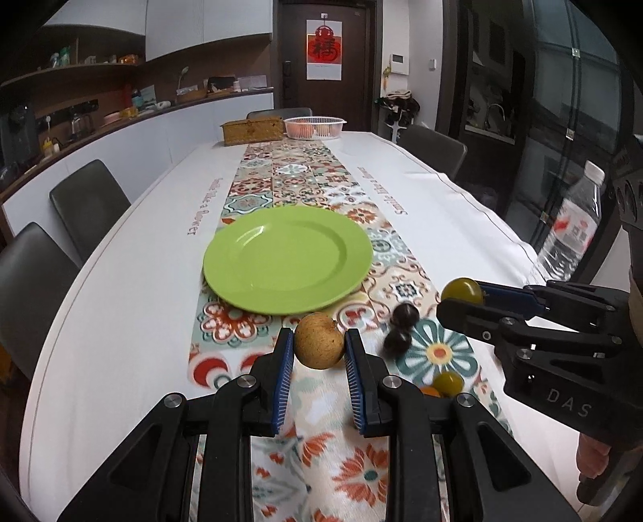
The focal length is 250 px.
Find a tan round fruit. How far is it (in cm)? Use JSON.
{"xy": [319, 341], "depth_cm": 10.9}
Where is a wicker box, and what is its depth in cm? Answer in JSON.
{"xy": [252, 129], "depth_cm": 86.9}
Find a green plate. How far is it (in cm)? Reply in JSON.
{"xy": [287, 257], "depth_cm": 32.4}
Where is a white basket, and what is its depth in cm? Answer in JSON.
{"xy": [314, 126], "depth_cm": 87.7}
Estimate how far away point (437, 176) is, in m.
0.608
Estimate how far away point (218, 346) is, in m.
0.228
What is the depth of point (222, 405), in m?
0.065
